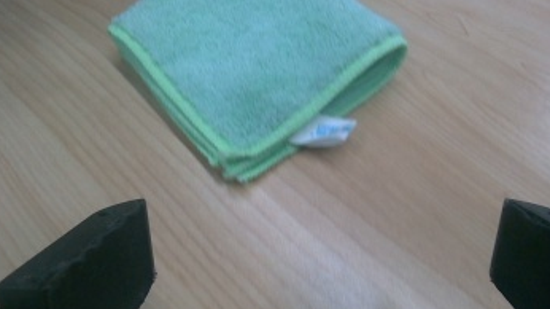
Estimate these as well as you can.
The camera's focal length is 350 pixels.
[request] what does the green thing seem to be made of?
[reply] It looks like a soft, fuzzy fabric, like microfiber or terry cloth.
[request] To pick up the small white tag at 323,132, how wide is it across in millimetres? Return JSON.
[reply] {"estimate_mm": 16}
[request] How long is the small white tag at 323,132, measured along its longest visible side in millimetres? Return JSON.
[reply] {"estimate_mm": 26}
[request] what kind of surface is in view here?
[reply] A light brown surface with a wood grain look.
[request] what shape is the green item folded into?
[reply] It's folded into a rough square with rounded corners.
